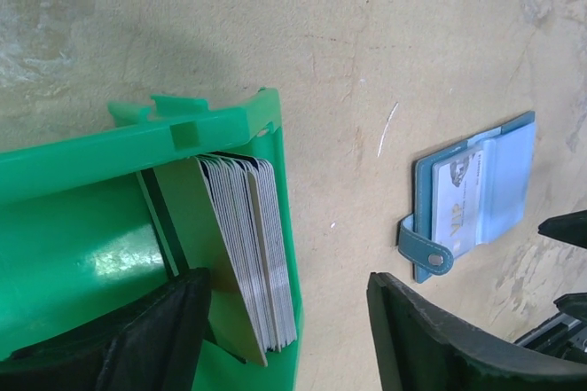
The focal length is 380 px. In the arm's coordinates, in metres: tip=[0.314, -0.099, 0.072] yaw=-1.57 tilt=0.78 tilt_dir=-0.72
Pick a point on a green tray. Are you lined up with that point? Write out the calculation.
Green tray: at (43, 247)
Where the gripper would land, going straight down: (280, 272)
Gap right in the image ≈ -0.079 m
Gap up in the image ≈ 0.009 m
Image right, in the arm's axes = (cos(yaw), sin(yaw)) = (cos(-1.57), sin(-1.57)) = (0.001, -1.000)
Image up, in the arm's axes = (-sin(yaw), cos(yaw)) = (1.000, 0.001)
Move = gap right · image right + gap up · image up = -0.079 · (0.001, -1.000) + 0.009 · (1.000, 0.001) = (0.009, 0.079) m
Target = tip + move = (0.314, -0.099) + (0.009, 0.079) = (0.323, -0.020) m
Length of the move = √(0.009² + 0.079²) = 0.080 m
Lined up (within 0.02 m)? 0.080 ≥ 0.02, so no
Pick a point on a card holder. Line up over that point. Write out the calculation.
Card holder: at (468, 201)
Where the gripper would land, going straight down: (280, 272)
Gap right in the image ≈ 0.197 m
Gap up in the image ≈ -0.007 m, after correcting for the viewing angle (in raw pixels, the point is above the landing spot)
Image right, in the arm's axes = (cos(yaw), sin(yaw)) = (cos(-1.57), sin(-1.57)) = (0.001, -1.000)
Image up, in the arm's axes = (-sin(yaw), cos(yaw)) = (1.000, 0.001)
Move = gap right · image right + gap up · image up = 0.197 · (0.001, -1.000) + (-0.007) · (1.000, 0.001) = (-0.007, -0.197) m
Target = tip + move = (0.314, -0.099) + (-0.007, -0.197) = (0.307, -0.296) m
Length of the move = √((-0.007)² + (-0.197)²) = 0.197 m
Already lined up (within 0.02 m)? 0.197 ≥ 0.02, so no
